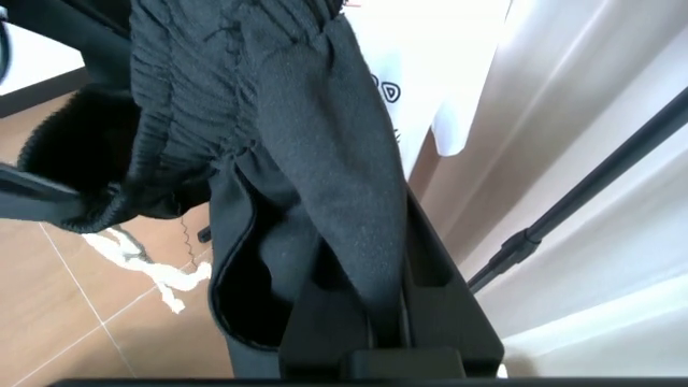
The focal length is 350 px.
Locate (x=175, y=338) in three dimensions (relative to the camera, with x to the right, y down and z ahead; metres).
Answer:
(-0.531, 0.465, 1.095)

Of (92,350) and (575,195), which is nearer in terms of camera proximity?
(575,195)

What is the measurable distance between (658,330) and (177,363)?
120.1 centimetres

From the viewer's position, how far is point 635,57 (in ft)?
1.363

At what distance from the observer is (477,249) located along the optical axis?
808 mm

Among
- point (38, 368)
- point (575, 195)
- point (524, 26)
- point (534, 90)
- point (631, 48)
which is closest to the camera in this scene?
point (575, 195)

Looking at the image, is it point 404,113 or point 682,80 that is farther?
point 404,113

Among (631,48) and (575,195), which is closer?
(575,195)

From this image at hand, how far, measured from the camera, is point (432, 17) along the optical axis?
1.542ft

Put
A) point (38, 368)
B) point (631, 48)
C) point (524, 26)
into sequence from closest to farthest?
point (631, 48) < point (524, 26) < point (38, 368)

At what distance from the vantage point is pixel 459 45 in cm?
50.6

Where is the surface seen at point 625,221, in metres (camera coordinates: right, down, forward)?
(0.485, 0.051, 0.586)

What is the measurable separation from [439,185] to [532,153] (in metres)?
0.239

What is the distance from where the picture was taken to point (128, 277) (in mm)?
1176

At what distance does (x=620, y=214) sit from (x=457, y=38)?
42.0cm

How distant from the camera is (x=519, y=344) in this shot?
3.122ft

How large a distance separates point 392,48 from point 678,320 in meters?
0.673

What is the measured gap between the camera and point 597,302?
652 millimetres

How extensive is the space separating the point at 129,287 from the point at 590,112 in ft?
4.396

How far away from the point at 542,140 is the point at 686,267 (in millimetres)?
274

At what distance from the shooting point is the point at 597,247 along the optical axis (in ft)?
2.106

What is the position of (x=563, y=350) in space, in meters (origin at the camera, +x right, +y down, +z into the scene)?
(0.564, 0.404, 0.869)

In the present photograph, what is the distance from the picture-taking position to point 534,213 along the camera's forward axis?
63.4 cm
